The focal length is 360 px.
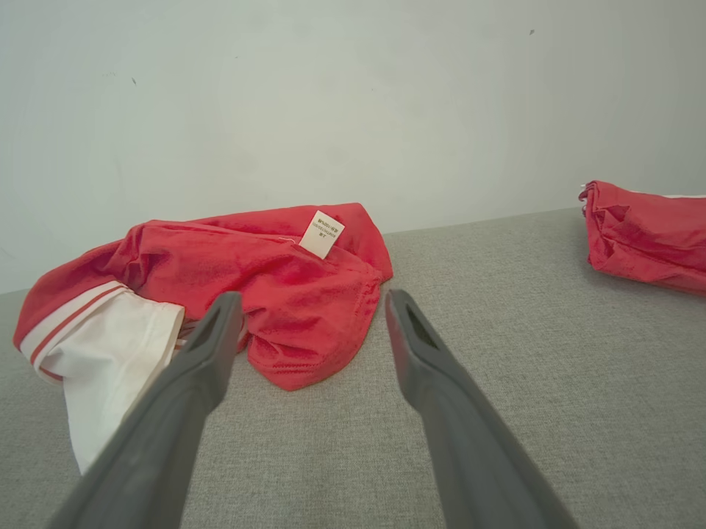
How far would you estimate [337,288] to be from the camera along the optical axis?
277mm

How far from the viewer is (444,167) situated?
0.588m

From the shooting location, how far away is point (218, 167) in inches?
23.21

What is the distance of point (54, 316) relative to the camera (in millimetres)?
226

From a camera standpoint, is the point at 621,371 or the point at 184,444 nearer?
the point at 184,444

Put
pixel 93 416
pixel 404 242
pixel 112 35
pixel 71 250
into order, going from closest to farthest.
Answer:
1. pixel 93 416
2. pixel 404 242
3. pixel 112 35
4. pixel 71 250

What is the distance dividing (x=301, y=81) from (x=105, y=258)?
397 mm

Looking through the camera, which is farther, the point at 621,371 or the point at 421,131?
the point at 421,131

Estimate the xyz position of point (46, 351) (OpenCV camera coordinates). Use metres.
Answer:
(-0.205, 0.058, 0.220)

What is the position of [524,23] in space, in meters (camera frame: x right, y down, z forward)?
(0.229, -0.322, 0.513)

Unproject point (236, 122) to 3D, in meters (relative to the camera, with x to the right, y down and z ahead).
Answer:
(-0.181, -0.220, 0.563)

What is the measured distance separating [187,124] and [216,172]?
8.1 centimetres

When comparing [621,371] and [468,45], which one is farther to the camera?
[468,45]

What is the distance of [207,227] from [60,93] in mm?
502

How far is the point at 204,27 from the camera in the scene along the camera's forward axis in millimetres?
512

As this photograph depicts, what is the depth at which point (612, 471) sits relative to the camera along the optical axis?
0.172m

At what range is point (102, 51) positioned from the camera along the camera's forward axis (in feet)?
1.712

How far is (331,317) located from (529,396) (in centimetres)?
13.3

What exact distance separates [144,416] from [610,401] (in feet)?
0.785

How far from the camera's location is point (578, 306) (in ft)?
0.915

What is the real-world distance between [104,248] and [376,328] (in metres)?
0.221

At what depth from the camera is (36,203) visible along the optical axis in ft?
2.023

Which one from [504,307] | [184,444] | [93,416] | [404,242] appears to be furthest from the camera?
[404,242]
